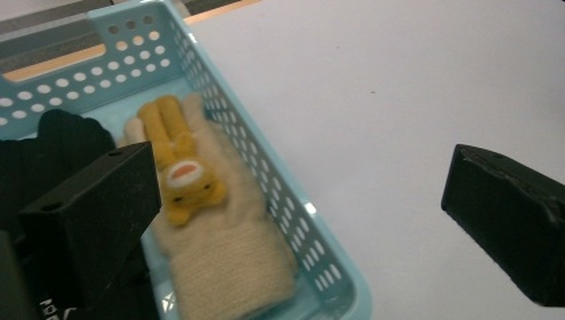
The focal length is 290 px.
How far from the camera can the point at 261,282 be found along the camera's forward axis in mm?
176

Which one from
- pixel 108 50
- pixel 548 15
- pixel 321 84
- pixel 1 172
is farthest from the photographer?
pixel 548 15

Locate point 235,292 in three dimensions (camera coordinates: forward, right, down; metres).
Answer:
(0.170, -0.028, 0.078)

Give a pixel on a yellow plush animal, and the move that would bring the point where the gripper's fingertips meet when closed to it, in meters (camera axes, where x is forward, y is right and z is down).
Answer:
(180, 174), offset (0.071, -0.074, 0.007)

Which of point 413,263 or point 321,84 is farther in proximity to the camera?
point 321,84

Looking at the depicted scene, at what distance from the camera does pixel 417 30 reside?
0.38 metres

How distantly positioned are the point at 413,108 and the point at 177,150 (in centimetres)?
24.3

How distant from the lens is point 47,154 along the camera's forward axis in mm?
216

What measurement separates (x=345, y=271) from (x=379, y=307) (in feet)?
0.31

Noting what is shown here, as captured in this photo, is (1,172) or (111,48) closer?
(1,172)

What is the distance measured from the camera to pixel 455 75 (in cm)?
33.8

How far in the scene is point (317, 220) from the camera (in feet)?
0.50

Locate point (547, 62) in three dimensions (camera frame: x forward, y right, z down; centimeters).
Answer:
(35.6, 32.7, -12.2)

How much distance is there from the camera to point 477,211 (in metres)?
0.08

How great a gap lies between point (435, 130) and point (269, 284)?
0.750 feet

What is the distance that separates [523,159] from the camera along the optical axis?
0.917ft

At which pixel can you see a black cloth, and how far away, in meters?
(65, 140), 0.229 meters

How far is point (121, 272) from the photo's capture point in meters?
0.19
